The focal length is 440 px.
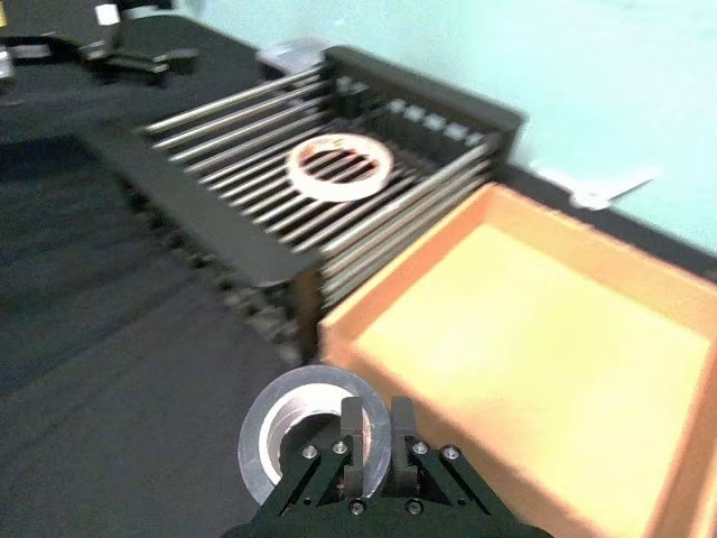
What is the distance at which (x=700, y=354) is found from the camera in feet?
0.98

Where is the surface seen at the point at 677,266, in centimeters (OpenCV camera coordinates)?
(25.9, -0.8, 35.8)

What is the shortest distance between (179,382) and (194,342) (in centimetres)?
3.0

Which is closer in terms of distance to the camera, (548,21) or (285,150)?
(548,21)

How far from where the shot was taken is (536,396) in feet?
0.89

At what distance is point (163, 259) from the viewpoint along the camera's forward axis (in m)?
0.35

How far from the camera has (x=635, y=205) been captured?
397 mm

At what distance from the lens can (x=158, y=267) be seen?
0.34m

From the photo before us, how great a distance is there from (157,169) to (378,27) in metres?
0.35

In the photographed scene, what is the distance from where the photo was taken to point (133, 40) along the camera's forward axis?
686 mm

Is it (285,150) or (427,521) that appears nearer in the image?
(427,521)

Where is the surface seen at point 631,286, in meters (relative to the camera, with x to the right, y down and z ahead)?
(0.200, 0.008, 0.325)

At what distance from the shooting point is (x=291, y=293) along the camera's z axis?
22.7 cm

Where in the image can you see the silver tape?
(292, 439)

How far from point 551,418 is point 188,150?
0.34 m

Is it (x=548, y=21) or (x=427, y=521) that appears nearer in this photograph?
(x=427, y=521)

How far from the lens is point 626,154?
380mm

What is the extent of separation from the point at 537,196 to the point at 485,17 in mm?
175
